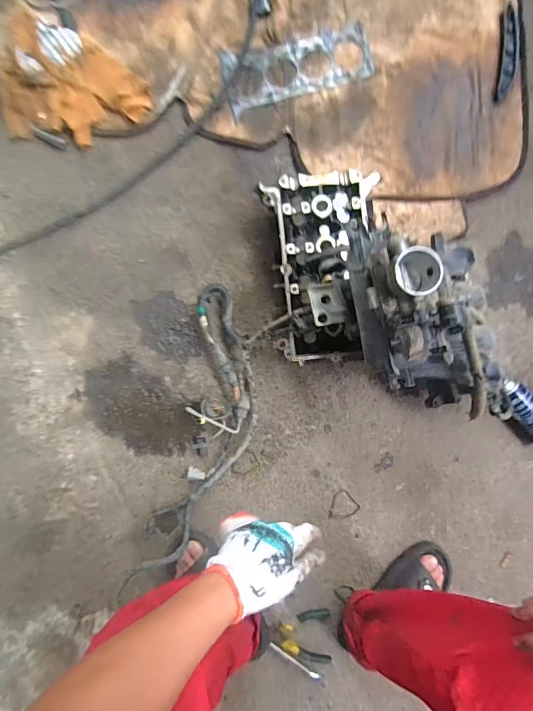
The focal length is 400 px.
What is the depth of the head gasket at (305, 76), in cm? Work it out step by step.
Edges: (224, 81), (368, 41)
Real size ≈ 32.6 cm
Apparent size = sqrt((368 - 224)^2 + (81 - 41)^2) = 149 px
Distance = focal length * real size / apparent size = 400 * 32.6 / 149 = 87.5 cm
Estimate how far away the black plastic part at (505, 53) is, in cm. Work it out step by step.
Edges: (512, 2), (503, 102)
Real size ≈ 21.9 cm
Apparent size = sqrt((512 - 503)^2 + (102 - 2)^2) = 100 px
Distance = focal length * real size / apparent size = 400 * 21.9 / 100 = 87.6 cm
